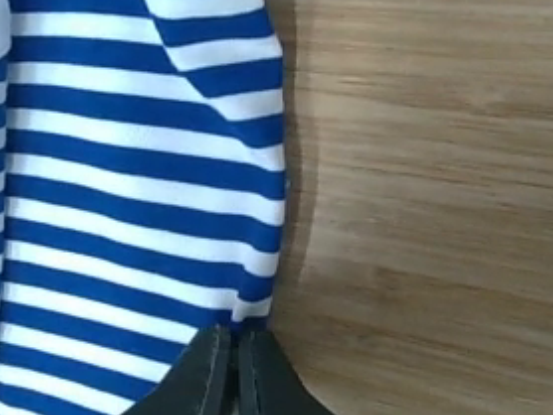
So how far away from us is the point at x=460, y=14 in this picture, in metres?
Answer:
0.123
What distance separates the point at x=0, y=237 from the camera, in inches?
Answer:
6.5
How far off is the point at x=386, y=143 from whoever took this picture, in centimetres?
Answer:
13.2
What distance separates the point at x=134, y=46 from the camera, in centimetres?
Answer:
14.4
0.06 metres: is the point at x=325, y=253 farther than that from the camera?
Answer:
yes
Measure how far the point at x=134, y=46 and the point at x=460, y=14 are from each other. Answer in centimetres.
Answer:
5.8
